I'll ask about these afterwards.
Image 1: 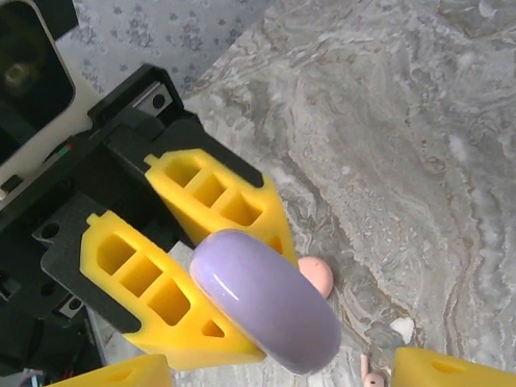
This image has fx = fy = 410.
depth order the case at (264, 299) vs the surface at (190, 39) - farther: surface at (190, 39)
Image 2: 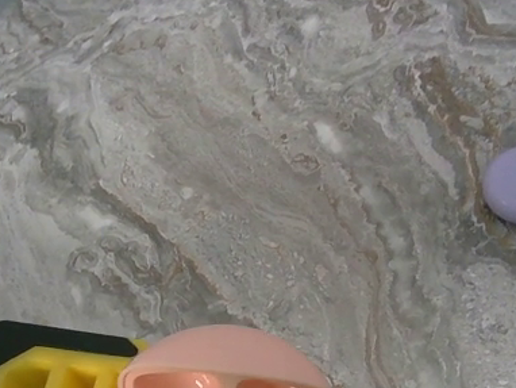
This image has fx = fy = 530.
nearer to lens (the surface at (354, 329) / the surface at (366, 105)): surface at (354, 329)
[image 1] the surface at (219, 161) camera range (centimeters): 14
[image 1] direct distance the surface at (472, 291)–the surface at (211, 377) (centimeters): 26
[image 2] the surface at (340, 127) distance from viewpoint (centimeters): 39
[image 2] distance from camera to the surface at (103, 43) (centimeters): 52
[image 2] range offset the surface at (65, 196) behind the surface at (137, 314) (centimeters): 7
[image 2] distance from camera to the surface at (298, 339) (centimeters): 33
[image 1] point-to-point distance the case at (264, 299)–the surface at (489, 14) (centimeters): 47
